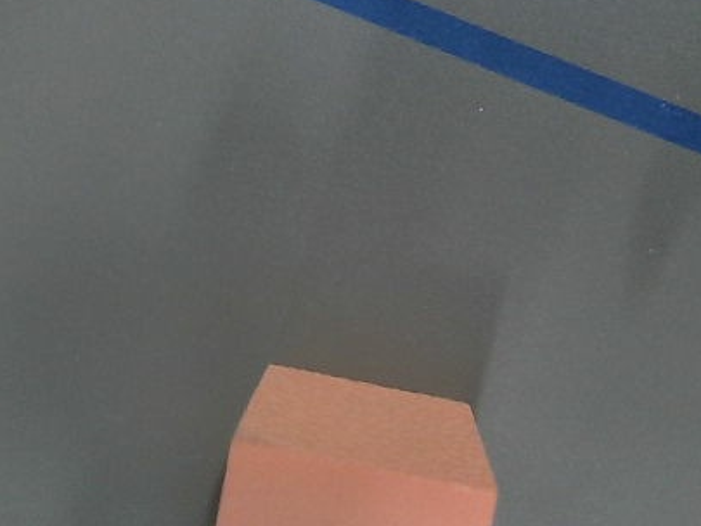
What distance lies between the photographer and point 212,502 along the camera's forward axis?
0.807 feet

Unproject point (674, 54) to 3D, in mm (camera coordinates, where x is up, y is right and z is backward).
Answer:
(59, 91, -220)

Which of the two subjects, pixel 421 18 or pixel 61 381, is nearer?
pixel 421 18

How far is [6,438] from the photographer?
0.805 feet

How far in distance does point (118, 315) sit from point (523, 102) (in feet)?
0.438

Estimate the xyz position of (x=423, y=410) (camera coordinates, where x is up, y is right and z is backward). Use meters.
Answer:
(-0.041, 0.020, -0.223)

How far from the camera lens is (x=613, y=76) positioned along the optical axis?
8.74 inches

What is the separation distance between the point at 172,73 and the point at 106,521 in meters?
0.137

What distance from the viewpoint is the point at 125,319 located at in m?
0.238

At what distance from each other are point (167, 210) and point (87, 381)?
5.7 cm

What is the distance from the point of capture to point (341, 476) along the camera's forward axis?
0.179 metres

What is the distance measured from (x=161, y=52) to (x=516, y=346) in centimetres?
13.3

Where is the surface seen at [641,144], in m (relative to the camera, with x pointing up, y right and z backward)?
(0.034, 0.083, -0.225)

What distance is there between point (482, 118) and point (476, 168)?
1.4 centimetres

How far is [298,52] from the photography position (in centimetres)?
22.5

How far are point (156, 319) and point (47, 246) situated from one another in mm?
38

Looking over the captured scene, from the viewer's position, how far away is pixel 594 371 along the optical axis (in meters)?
0.235

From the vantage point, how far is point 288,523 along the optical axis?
0.181 metres

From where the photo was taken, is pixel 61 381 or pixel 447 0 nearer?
pixel 447 0

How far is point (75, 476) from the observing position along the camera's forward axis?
247 mm
